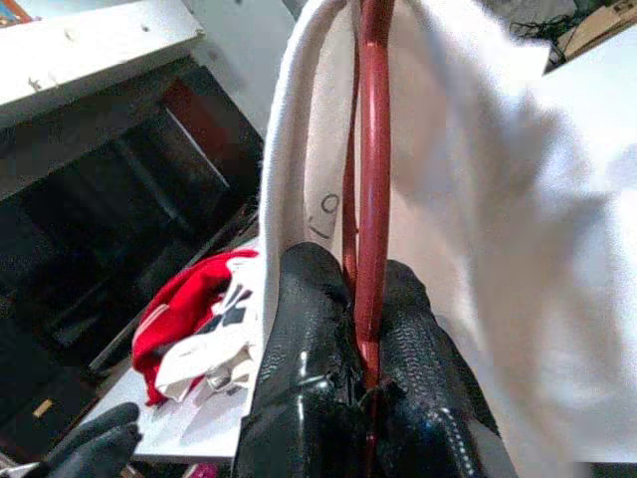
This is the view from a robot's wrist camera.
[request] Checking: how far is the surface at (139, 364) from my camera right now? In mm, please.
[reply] 660 millimetres
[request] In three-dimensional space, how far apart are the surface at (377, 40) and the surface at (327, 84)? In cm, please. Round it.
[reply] 3 centimetres
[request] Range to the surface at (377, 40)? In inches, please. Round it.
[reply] 3 inches
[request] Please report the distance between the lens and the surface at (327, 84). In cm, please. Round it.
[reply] 11 centimetres
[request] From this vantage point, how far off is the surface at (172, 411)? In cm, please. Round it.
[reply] 64 centimetres
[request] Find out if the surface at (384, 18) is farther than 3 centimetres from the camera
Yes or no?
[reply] yes
